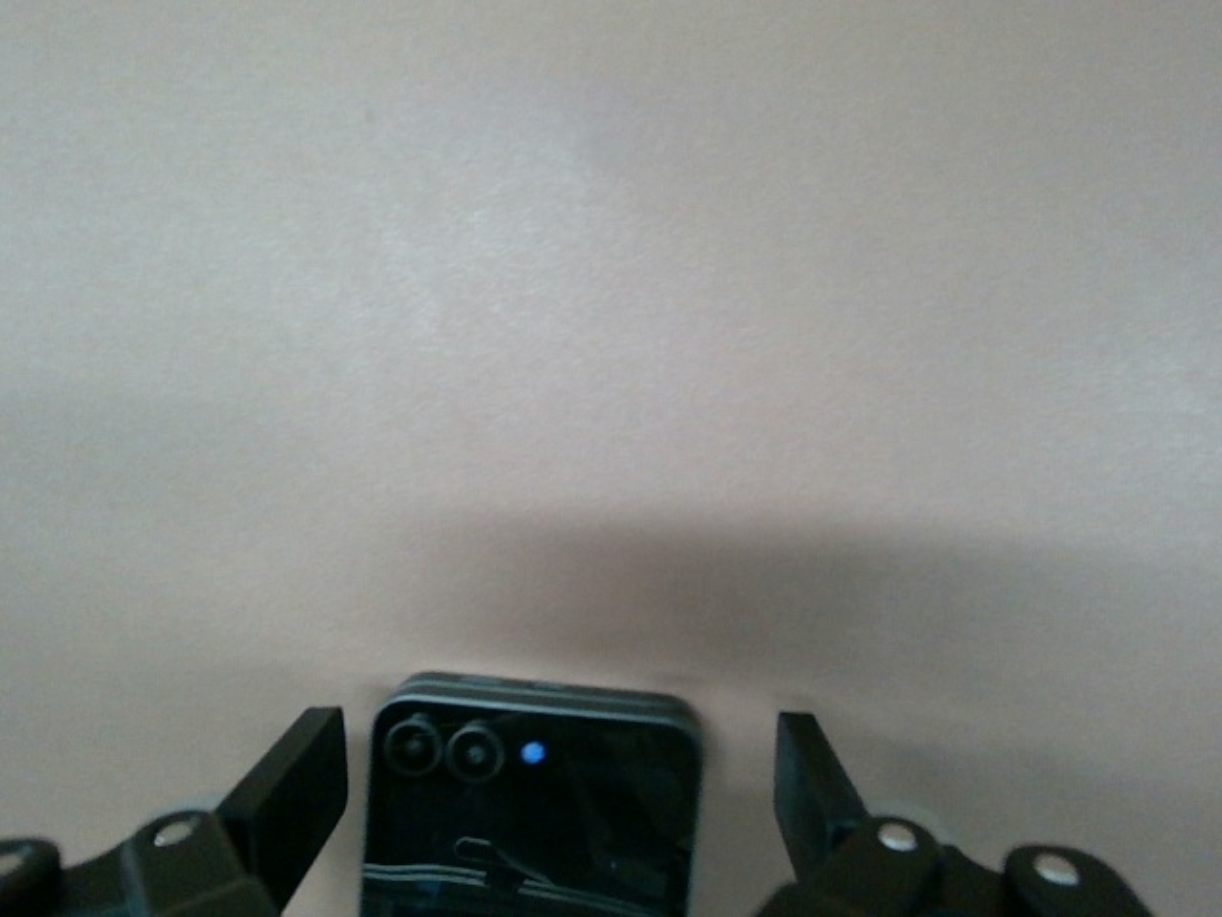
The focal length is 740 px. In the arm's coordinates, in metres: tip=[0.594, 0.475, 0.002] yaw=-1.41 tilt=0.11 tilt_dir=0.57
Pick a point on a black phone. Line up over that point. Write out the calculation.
Black phone: at (531, 805)
Going straight down, the gripper lands at: (567, 730)
Error right in the picture ≈ -0.006 m
Error up in the picture ≈ -0.013 m
Picture right, in the arm's axes = (cos(yaw), sin(yaw)) = (cos(-1.41), sin(-1.41)) = (0.160, -0.987)
Picture up, in the arm's axes = (-sin(yaw), cos(yaw)) = (0.987, 0.160)
Move = error right × picture right + error up × picture up = -0.006 × (0.160, -0.987) + (-0.013) × (0.987, 0.160) = (-0.014, 0.004) m
Target = tip + move = (0.594, 0.475) + (-0.014, 0.004) = (0.580, 0.479) m
Length of the move = √((-0.014)² + 0.004²) = 0.015 m
Lined up already (within 0.02 m)? 0.015 < 0.02, so yes
